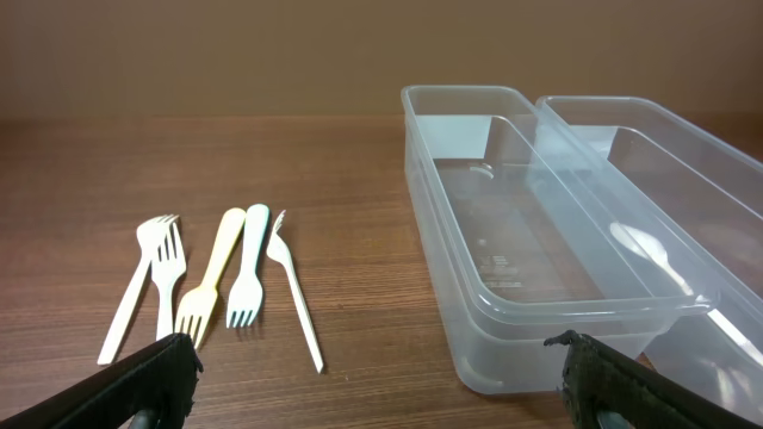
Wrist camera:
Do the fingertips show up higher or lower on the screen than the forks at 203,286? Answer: lower
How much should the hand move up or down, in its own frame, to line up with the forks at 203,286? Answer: 11.6 cm down
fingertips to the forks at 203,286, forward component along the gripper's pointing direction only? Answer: 18.3 cm
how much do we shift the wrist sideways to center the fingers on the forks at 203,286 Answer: 14.4 cm left
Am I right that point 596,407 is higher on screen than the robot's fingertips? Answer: no
